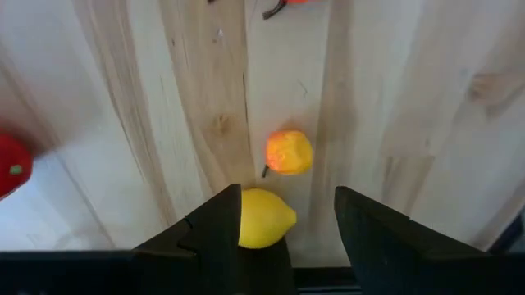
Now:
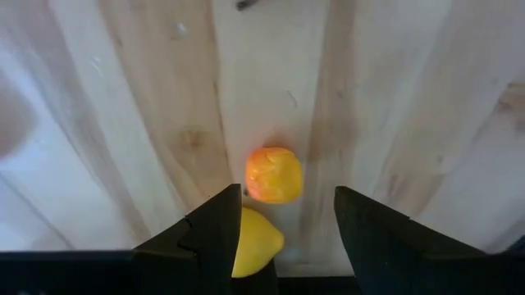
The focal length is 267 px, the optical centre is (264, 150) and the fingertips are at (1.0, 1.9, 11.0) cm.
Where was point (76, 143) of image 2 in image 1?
[127, 129]
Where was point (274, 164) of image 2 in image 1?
[290, 141]
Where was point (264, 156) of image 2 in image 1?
[281, 136]
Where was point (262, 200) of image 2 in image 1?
[279, 171]
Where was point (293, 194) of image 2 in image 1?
[305, 168]
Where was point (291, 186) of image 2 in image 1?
[304, 159]
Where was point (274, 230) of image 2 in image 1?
[287, 208]
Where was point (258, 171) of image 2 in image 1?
[277, 148]
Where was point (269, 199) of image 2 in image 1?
[286, 170]
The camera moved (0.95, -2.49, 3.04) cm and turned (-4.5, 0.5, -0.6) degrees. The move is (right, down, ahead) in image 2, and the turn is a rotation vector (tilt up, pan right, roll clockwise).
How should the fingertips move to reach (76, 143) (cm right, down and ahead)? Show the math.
In image 1: (127, 129)
Lens distortion: small
Without the rotation = (127, 129) rotated by (4.5, -0.5, 0.6) degrees = (123, 106)
Disparity in x = 123 - 76 = 47 px
Pixels from centre = 123 - 264 = -141 px
Depth = (focal length * move right - pixels from centre * move ahead) / disparity = (267 * 0.95 - (-141) * 3.04) / 47 = (253.65 - (-428.64)) / 47 = 682.29 / 47 = 14.5 cm
Right of the camera: about -10.4 cm
Down from the camera: about -0.4 cm
From the fingertips = (right, down, depth) - fingertips = (-10.4, -0.4, 14.5) - (1.0, 1.9, 11.0) = (-11.4, -2.3, 3.5) cm
Between the fingers? no
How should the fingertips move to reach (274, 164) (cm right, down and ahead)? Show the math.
In image 1: (290, 141)
Lens distortion: small
Without the rotation = (290, 141) rotated by (4.5, -0.5, 0.6) degrees = (288, 120)
Disparity in y = 120 - 164 = -44 px
Pixels from centre = 120 - 150 = -30 px
Depth = (focal length * move down - pixels from centre * move ahead) / disparity = (267 * (-2.49) - (-30) * 3.04) / (-44) = (-664.83 - (-91.2)) / (-44) = -573.63 / (-44) = 13.0 cm
Right of the camera = (x - centre x) * depth / focal length = (274 - 264) * 13.0 / 267 = 0.5 cm
Down from the camera = (y - centre y) * depth / focal length = (164 - 150) * 13.0 / 267 = 0.7 cm
From the fingertips = (right, down, depth) - fingertips = (0.5, 0.7, 13.0) - (1.0, 1.9, 11.0) = (-0.5, -1.2, 2.0) cm
Between the fingers? no
